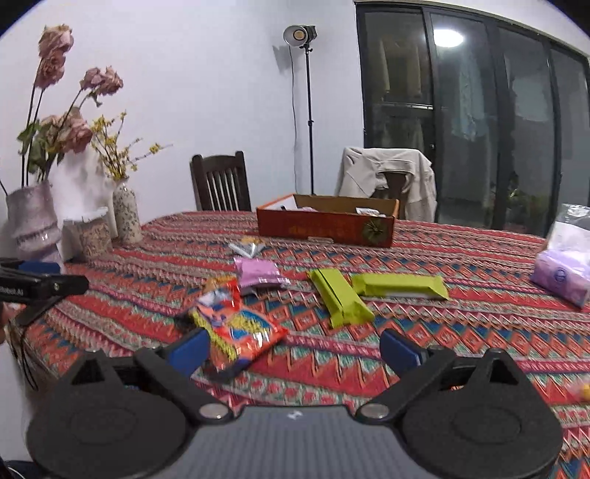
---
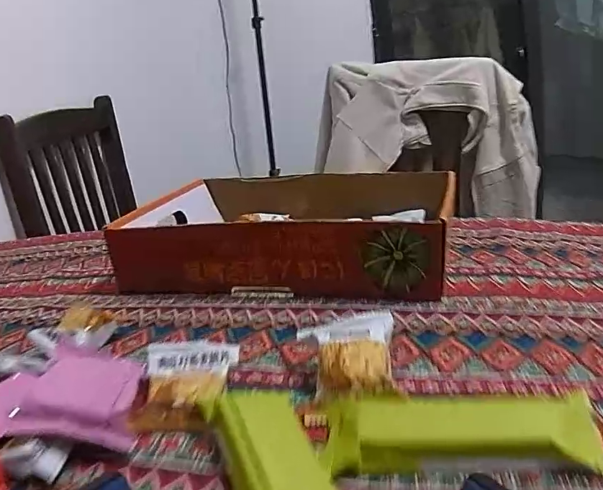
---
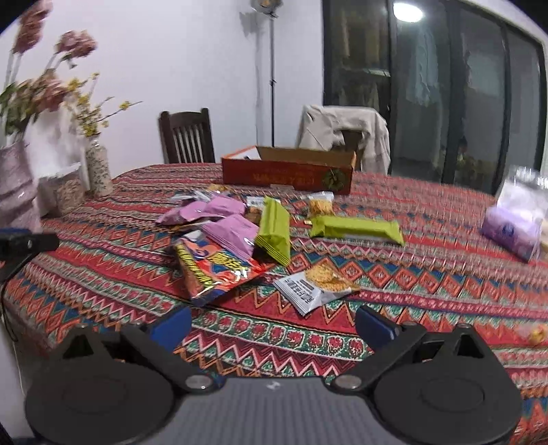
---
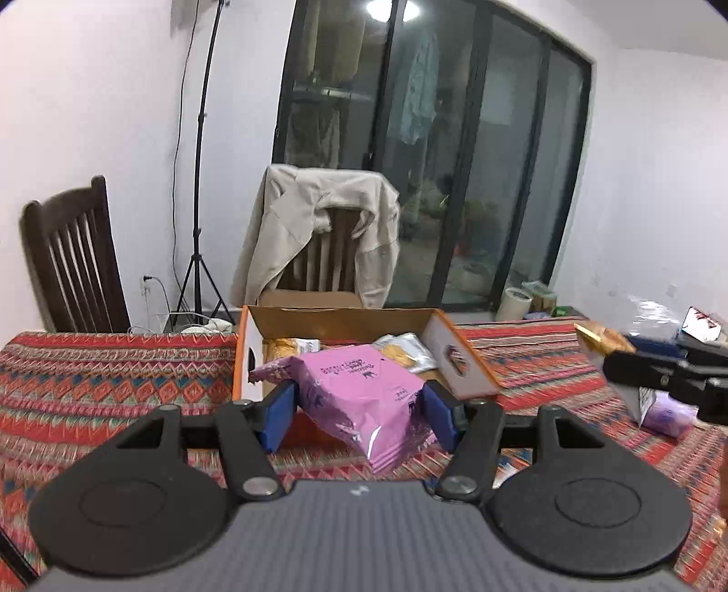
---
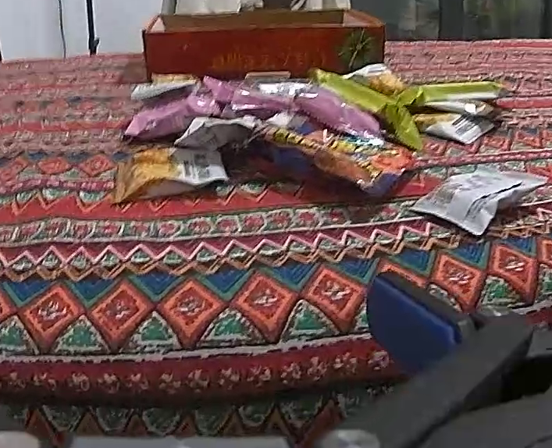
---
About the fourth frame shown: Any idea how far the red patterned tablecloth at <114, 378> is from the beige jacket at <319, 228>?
891 millimetres
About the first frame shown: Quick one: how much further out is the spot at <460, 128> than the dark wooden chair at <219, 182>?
442 millimetres
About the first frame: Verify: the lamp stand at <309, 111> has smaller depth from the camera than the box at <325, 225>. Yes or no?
no
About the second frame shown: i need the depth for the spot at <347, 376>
298 millimetres
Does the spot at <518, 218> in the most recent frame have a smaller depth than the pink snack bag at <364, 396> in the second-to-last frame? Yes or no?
no
